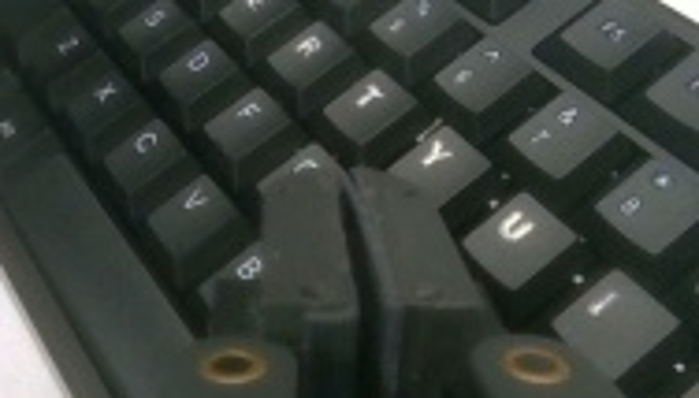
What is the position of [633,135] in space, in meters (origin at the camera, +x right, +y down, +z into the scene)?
(0.047, -0.011, 0.141)

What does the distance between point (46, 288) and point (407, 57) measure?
0.267 ft

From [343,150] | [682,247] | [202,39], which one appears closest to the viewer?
[682,247]

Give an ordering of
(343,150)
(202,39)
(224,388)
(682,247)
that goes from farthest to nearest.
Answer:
(202,39) > (343,150) > (682,247) > (224,388)

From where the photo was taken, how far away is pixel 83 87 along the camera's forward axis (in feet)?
0.555

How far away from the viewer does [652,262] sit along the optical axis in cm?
12.7

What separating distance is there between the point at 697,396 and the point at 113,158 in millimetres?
109

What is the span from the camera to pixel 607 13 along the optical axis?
15.2 cm

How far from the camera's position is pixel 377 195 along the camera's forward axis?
0.096m

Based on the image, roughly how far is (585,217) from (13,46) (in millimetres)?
132

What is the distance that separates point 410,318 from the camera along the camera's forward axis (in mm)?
75

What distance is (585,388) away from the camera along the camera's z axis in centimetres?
7.0

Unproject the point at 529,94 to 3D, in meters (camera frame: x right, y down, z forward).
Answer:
(0.032, -0.019, 0.149)

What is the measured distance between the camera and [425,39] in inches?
6.17

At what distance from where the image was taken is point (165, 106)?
16.5 cm

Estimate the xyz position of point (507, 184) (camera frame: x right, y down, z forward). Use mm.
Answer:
(26, -3, 141)

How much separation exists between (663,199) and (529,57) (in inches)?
1.50

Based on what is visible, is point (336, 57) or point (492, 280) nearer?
point (492, 280)

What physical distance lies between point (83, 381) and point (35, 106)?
66 mm

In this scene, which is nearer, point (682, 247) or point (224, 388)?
point (224, 388)

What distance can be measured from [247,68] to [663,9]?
80 mm

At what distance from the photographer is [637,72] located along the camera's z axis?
147 millimetres

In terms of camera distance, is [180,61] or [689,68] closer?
[689,68]
